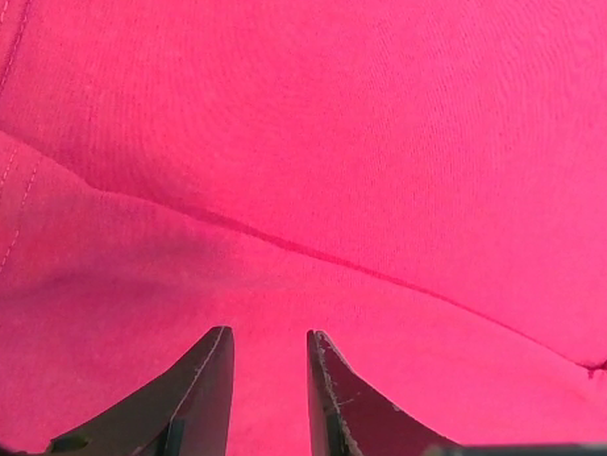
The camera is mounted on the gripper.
[INFO] distance camera to the spot at (244, 203) (mm): 201
[INFO] distance camera to the spot at (9, 207) (mm): 158
[INFO] distance camera to the spot at (208, 74) (mm): 183
[INFO] distance camera to the spot at (198, 411) (mm): 88
[INFO] distance camera to the spot at (220, 193) (mm): 195
